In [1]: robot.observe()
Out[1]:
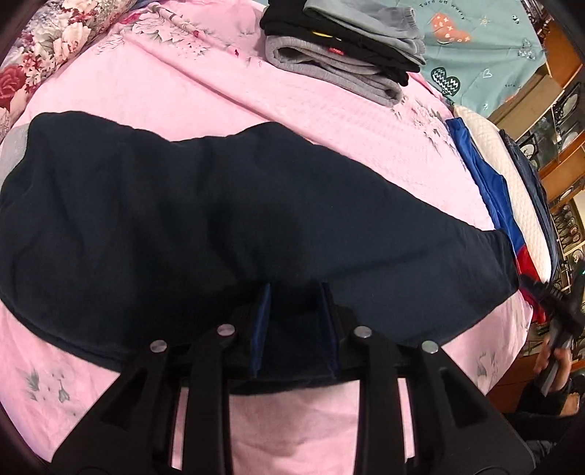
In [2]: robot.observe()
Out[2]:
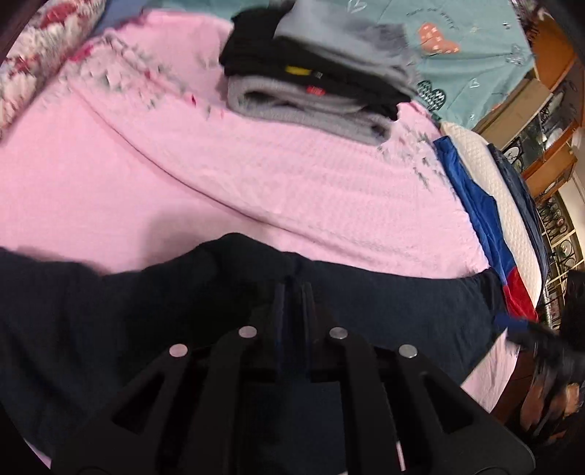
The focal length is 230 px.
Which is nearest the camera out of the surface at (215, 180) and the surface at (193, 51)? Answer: I'd say the surface at (215, 180).
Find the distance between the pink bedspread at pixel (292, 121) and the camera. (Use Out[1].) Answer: It's roughly 216 millimetres from the lens.
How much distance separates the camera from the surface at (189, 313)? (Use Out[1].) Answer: It's about 100 millimetres away.
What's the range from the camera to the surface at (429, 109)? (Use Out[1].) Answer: Roughly 448 millimetres.
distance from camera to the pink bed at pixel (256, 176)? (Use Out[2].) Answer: The camera is 203 millimetres from the pink bed at pixel (256, 176).
